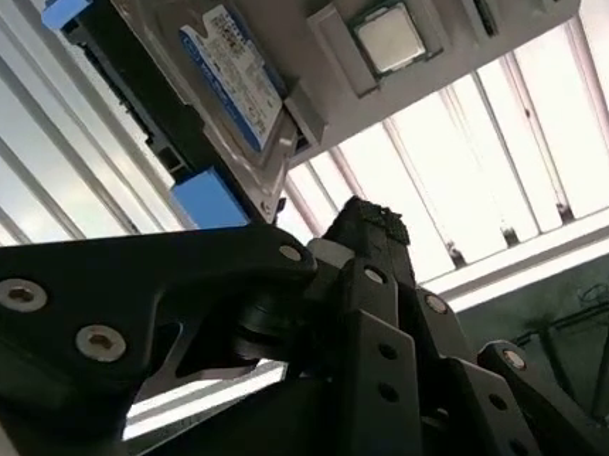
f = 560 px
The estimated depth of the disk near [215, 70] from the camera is 9.7in.
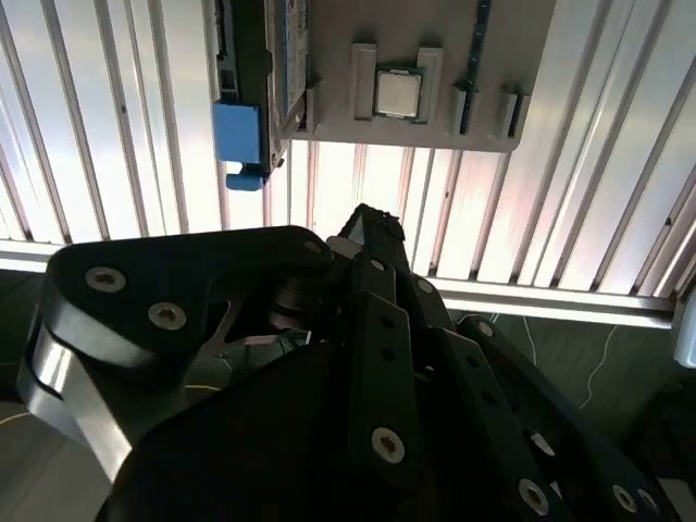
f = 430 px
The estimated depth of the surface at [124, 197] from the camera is 15.6in.
